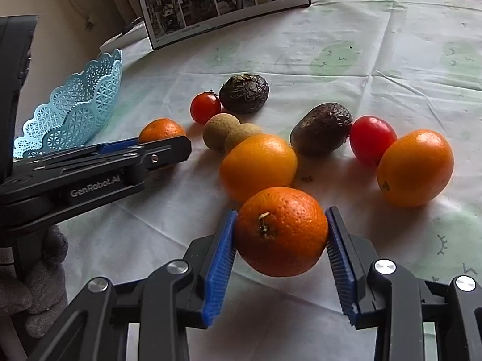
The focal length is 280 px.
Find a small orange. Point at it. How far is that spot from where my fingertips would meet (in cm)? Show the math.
Where the fingertips would meet: at (284, 220), depth: about 12.9 cm
Small orange: at (282, 226), depth: about 9.6 cm
Ahead = object depth - fingertip depth = 9.6 - 12.9 = -3.3 cm
Right of the fingertips: about -0.1 cm
Down from the fingertips: about -0.7 cm
Distance = sqrt(ahead^2 + right^2 + down^2) = sqrt((-3.3)^2 + (-0.1)^2 + (-0.7)^2) = 3.4 cm
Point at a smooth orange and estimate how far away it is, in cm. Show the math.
Pixel: (262, 161)
Edge pixels: (220, 179), (294, 151)
Apparent size = sqrt((294 - 220)^2 + (179 - 151)^2) = 79 px
Actual size: about 4.3 cm
Depth = focal length * actual size / apparent size = 280 * 4.3 / 79 = 15.2 cm
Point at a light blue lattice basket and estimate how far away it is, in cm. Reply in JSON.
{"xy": [78, 109], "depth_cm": 22.7}
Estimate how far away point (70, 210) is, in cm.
9.0
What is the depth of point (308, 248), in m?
0.10
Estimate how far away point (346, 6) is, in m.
0.34
